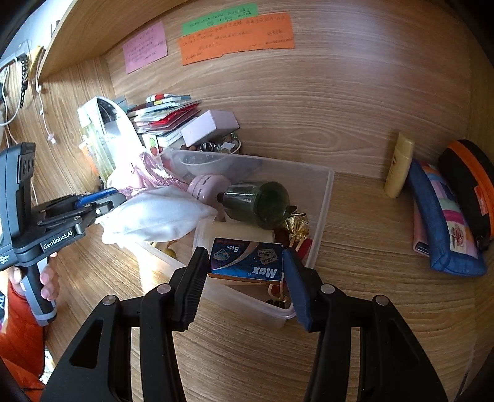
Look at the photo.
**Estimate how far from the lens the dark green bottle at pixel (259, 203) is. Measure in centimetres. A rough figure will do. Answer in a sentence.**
From where the picture was taken, the dark green bottle at pixel (259, 203) is about 15 cm away.

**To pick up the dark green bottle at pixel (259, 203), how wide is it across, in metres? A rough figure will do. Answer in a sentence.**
The width of the dark green bottle at pixel (259, 203) is 0.04 m.

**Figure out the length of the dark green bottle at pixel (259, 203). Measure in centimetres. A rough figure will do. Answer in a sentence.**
End to end, the dark green bottle at pixel (259, 203) spans about 6 cm.

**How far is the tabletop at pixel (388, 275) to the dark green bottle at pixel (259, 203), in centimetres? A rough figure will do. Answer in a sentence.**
Measured point to point, the tabletop at pixel (388, 275) and the dark green bottle at pixel (259, 203) are 17 cm apart.

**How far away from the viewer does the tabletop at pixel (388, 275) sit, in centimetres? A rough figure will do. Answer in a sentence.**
The tabletop at pixel (388, 275) appears at a camera distance of 16 cm.

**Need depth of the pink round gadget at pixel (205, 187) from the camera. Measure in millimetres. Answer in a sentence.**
Measured from the camera, the pink round gadget at pixel (205, 187) is 214 mm away.

